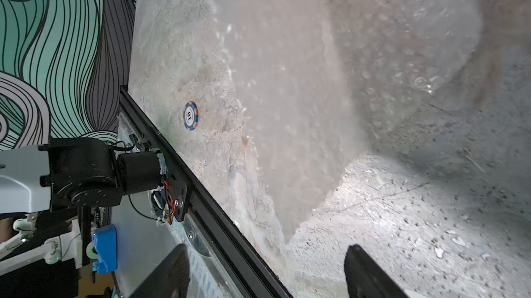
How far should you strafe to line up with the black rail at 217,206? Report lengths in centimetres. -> 6.2 cm left
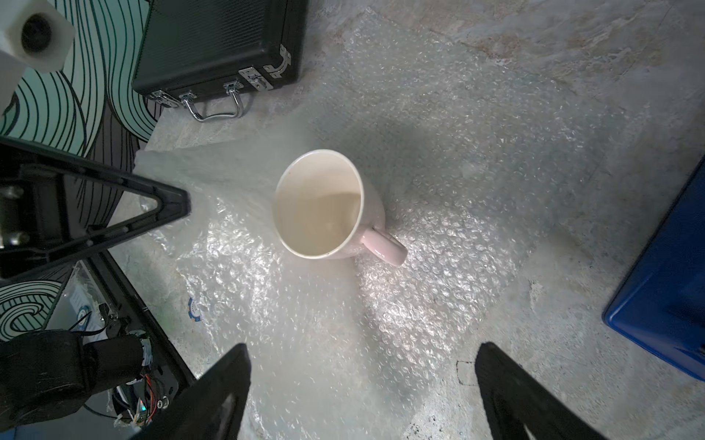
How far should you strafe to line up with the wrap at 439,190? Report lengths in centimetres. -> 8.4 cm right
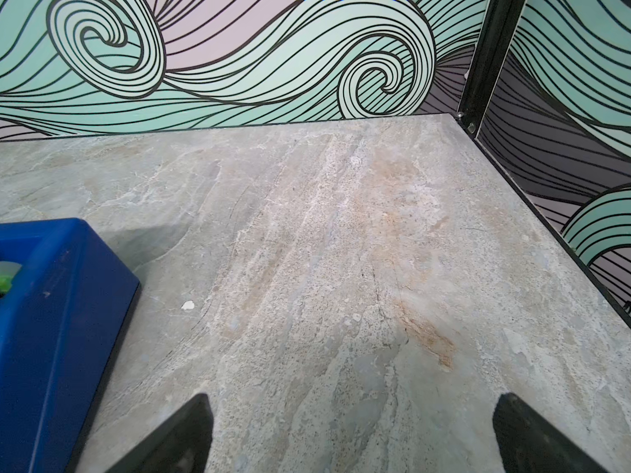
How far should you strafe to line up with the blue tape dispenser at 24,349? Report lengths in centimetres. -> 14.7 cm left
